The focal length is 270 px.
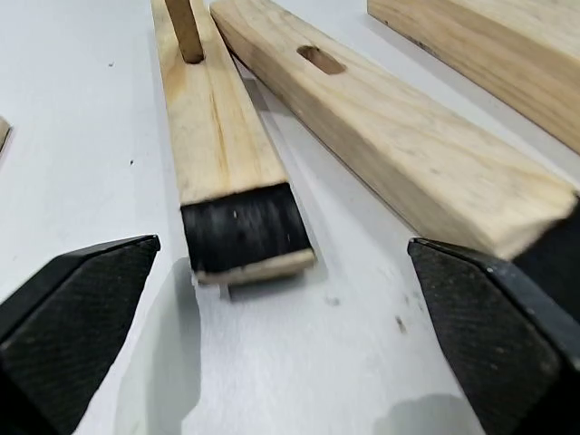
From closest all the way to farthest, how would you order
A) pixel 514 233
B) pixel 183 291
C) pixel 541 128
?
pixel 514 233 < pixel 183 291 < pixel 541 128

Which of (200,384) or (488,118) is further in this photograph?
(488,118)

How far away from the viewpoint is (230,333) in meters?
0.093

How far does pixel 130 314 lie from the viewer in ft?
0.259

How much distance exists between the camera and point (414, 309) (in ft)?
0.304

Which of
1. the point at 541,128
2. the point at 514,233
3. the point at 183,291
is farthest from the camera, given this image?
the point at 541,128

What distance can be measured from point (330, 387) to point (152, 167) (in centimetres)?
12.4

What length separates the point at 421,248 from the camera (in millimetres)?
84

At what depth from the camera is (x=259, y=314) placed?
9.6 centimetres

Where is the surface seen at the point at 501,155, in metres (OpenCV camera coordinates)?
(0.072, -0.026, 0.093)

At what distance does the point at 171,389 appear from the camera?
85mm

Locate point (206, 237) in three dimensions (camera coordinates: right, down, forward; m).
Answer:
(-0.028, 0.002, 0.091)

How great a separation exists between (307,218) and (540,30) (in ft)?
0.487

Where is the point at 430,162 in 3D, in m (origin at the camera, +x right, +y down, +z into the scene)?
(0.048, -0.024, 0.094)

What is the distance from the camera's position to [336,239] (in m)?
0.108

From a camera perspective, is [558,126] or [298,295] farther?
[558,126]

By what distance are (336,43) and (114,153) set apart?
0.129 metres

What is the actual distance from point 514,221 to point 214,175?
9.7cm

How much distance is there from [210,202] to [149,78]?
133mm

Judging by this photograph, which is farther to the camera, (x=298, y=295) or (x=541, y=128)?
(x=541, y=128)

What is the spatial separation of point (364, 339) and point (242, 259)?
0.047 m

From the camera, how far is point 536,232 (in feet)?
0.262

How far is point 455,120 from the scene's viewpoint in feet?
0.345
